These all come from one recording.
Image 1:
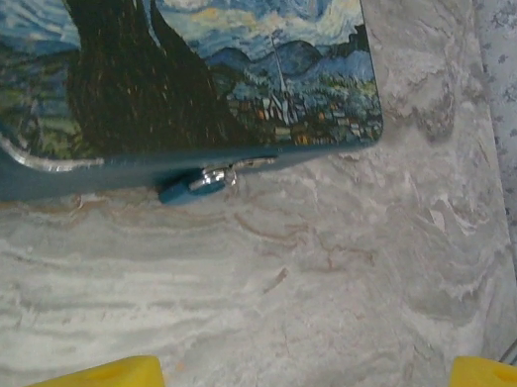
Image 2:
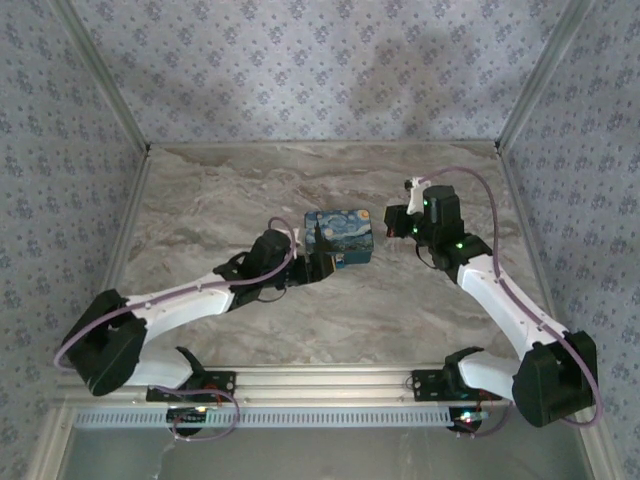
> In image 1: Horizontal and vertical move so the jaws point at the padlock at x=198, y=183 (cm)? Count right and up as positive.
-4.7, 1.8
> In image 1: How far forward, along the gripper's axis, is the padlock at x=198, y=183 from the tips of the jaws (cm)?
9.3
